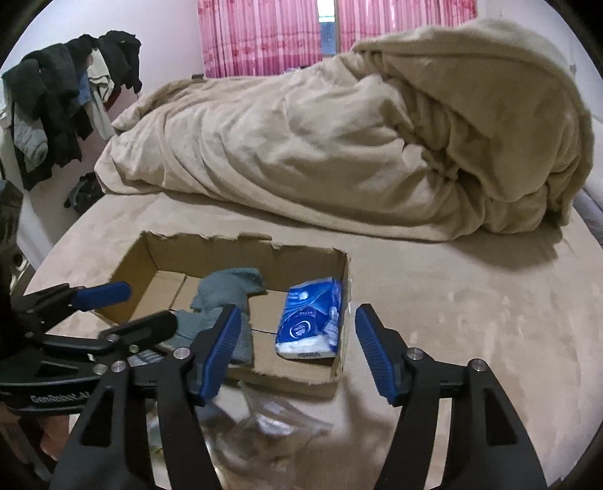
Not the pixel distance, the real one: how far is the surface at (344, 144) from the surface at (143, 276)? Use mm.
approx. 311 mm
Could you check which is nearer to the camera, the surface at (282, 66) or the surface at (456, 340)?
the surface at (456, 340)
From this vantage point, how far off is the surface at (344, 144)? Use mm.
approx. 269 mm
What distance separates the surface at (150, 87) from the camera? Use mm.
approx. 1418 mm
